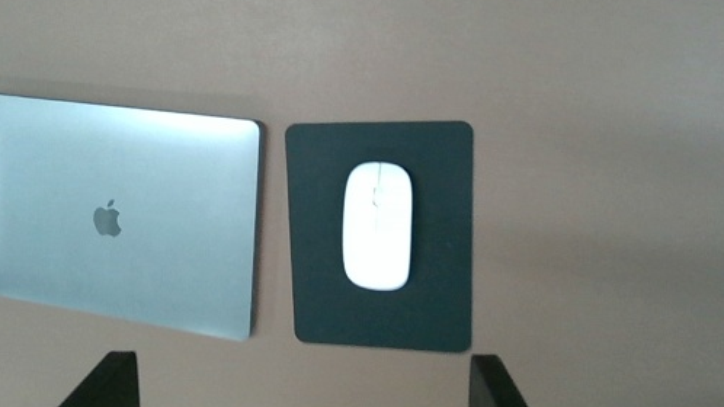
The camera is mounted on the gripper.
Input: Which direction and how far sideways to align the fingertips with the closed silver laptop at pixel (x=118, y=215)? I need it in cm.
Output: left: 20.3
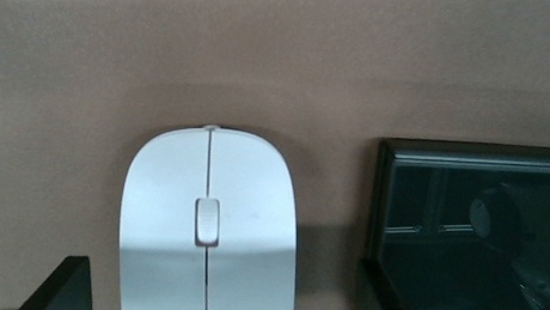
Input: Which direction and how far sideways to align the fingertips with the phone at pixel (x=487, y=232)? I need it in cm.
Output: right: 8.8
